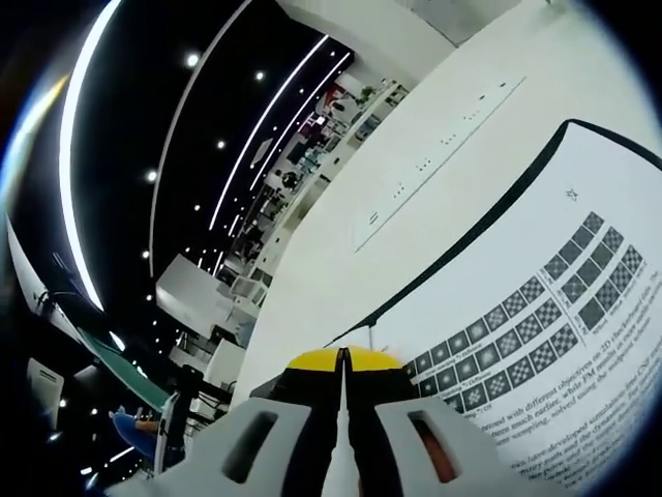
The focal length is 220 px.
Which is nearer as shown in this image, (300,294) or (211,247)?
(300,294)

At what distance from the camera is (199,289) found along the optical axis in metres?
3.75

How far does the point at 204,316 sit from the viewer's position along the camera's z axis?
343.7 centimetres

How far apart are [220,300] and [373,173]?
4332 millimetres

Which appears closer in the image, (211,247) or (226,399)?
(226,399)

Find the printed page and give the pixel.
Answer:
[559, 342]

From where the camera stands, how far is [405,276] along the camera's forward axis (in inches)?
6.27

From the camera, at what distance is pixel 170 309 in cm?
348.0

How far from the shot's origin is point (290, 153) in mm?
5226

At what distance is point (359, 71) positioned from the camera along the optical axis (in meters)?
5.21

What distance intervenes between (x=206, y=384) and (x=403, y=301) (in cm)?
54.7

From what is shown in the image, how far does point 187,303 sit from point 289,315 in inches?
167.41

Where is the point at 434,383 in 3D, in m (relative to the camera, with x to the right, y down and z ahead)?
(0.044, 0.060, 0.081)

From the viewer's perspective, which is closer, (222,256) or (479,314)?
(479,314)

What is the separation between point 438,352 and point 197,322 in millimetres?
4627

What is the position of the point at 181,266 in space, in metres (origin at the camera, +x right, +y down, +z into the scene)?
(-3.427, 0.285, 3.871)

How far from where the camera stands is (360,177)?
47.7cm

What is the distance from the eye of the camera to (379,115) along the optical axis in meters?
4.00
